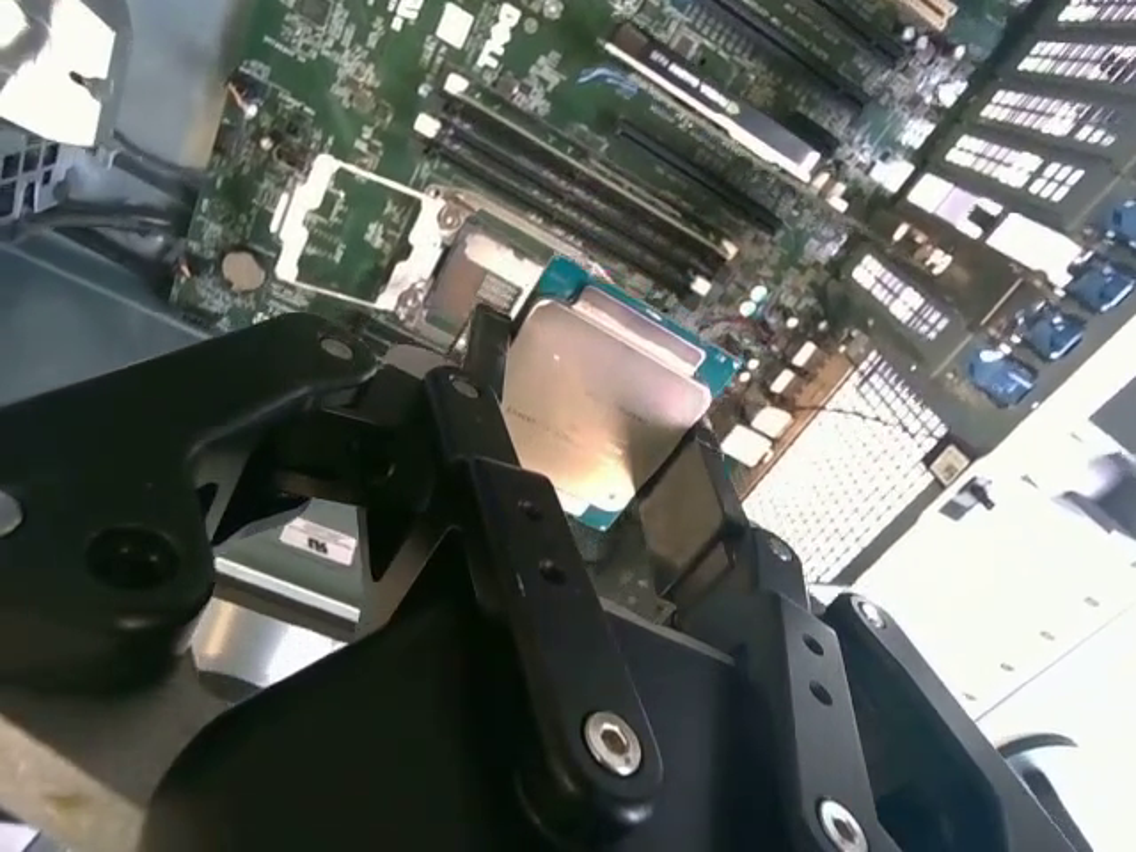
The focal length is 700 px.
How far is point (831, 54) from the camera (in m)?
0.30
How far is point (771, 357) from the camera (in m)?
0.36
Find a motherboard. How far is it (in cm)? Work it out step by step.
Pixel: (416, 151)
Edge pixels: (210, 180), (884, 180)
Size in the image = 884 − 210 = 674 px
Actual size ≈ 31.4 cm
Depth = focal length × actual size / size in the image = 700 × 31.4 / 674 = 32.6 cm
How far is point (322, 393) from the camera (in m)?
0.10
